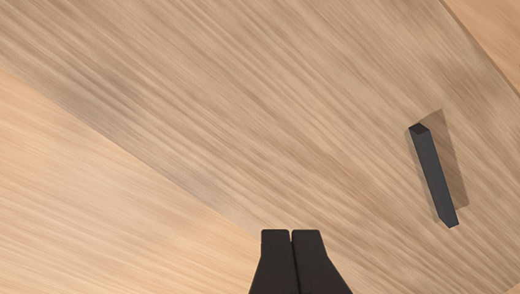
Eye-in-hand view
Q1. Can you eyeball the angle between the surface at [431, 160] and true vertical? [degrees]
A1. Approximately 90°.

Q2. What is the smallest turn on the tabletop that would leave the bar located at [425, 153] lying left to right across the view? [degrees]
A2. Approximately 63°.

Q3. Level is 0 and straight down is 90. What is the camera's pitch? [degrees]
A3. Approximately 66°.

